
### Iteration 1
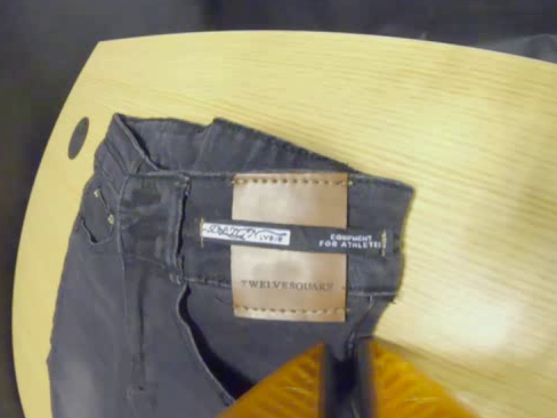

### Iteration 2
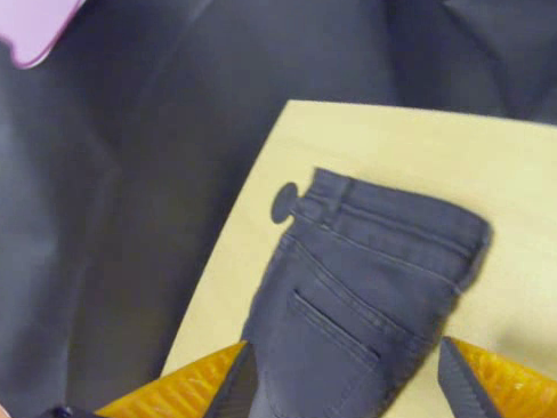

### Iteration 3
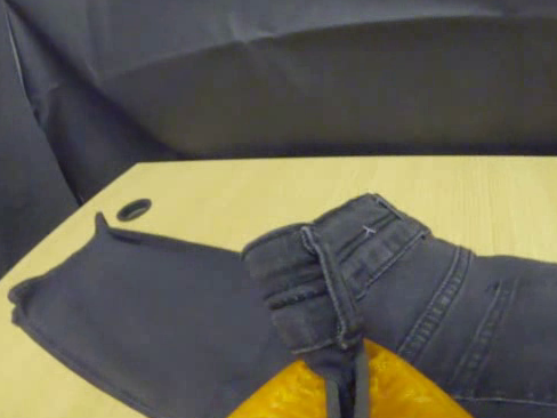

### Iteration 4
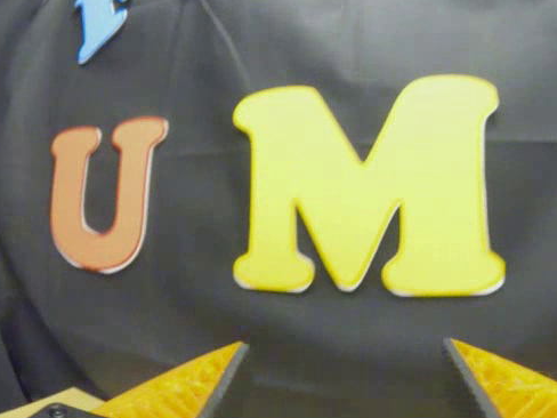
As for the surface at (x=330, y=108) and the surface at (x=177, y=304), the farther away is the surface at (x=177, y=304).
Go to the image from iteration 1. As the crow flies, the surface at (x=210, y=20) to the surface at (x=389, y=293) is 0.615 metres.
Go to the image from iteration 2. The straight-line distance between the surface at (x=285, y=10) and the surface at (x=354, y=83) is 0.175 metres.
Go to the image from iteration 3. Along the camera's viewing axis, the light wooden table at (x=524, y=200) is 0.289 metres out.
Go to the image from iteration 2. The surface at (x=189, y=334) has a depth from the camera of 0.529 metres.
